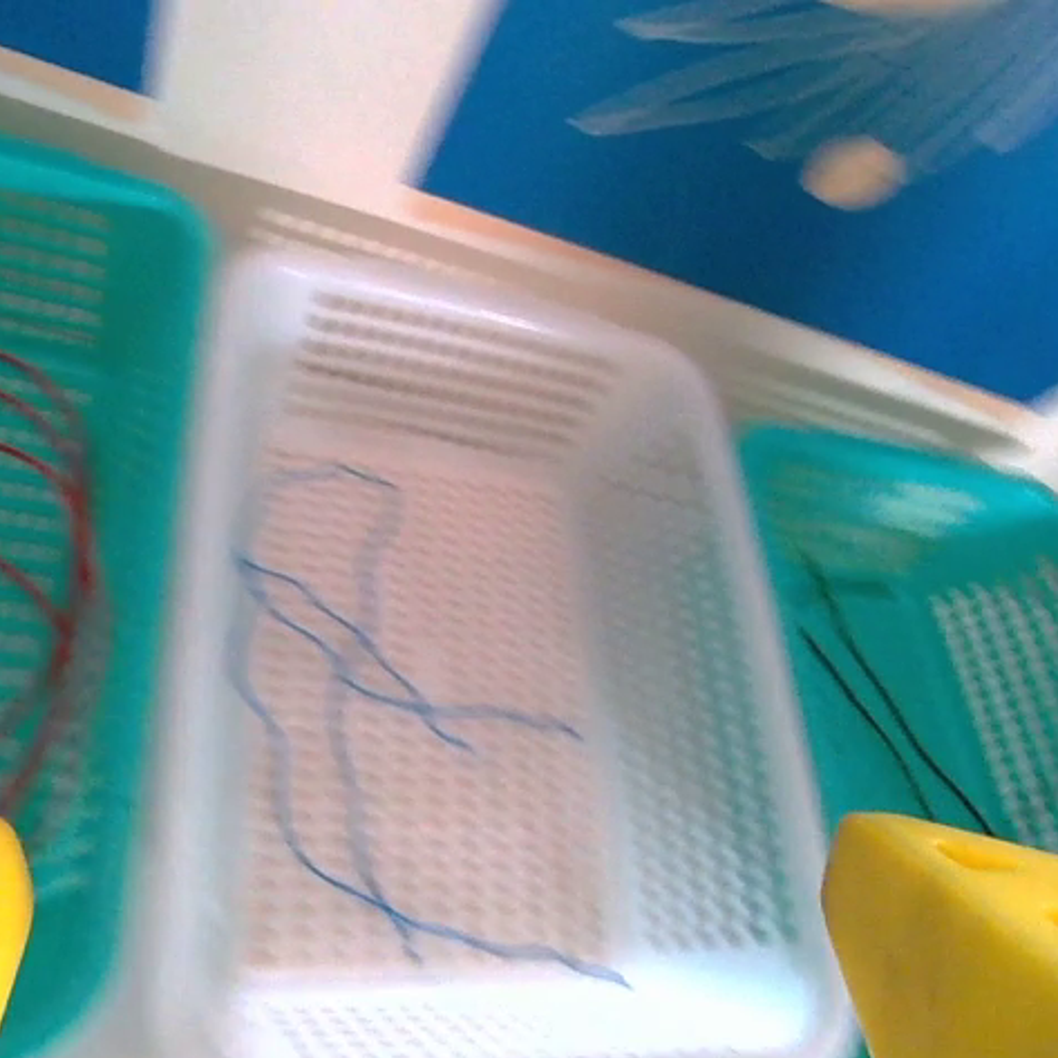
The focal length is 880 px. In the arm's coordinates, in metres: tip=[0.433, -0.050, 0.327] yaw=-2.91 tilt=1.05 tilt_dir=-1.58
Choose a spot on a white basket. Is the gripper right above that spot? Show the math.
White basket: pixel (676, 448)
Where the gripper would land: (170, 997)
Offset right in the picture ≈ 0.230 m
Offset up in the picture ≈ 0.265 m
Picture right, in the arm's axes = (cos(yaw), sin(yaw)) = (cos(-2.91), sin(-2.91)) = (-0.973, -0.230)
Picture up, in the arm's axes = (-sin(yaw), cos(yaw)) = (0.230, -0.973)
Move = offset right × picture right + offset up × picture up = 0.230 × (-0.973, -0.230) + 0.265 × (0.230, -0.973) = (-0.163, -0.311) m
Goal = tip + move = (0.433, -0.050) + (-0.163, -0.311) = (0.270, -0.361) m
Length of the move = √((-0.163)² + (-0.311)²) = 0.351 m
Lined up (within 0.02 m)? 0.351 ≥ 0.02, so no
